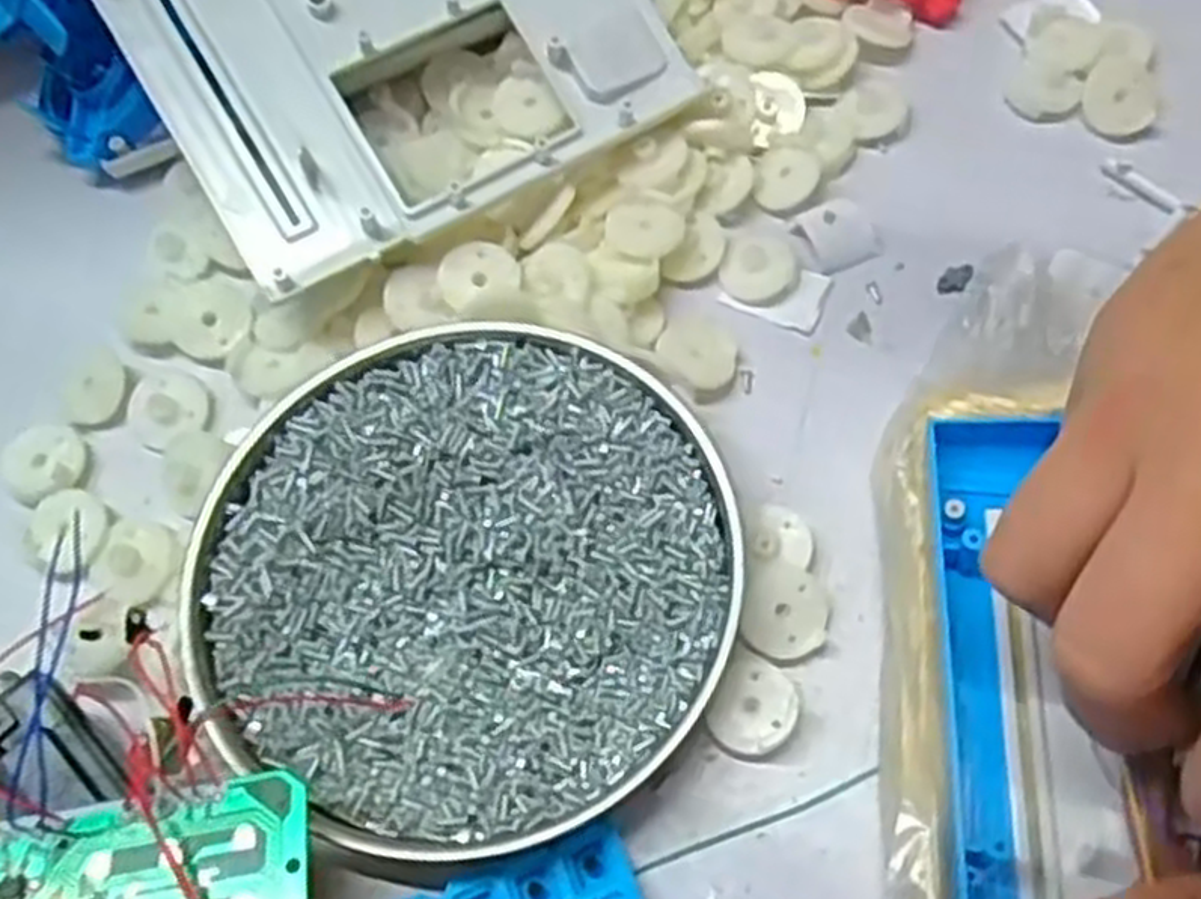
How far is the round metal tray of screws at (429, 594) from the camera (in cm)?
29.3
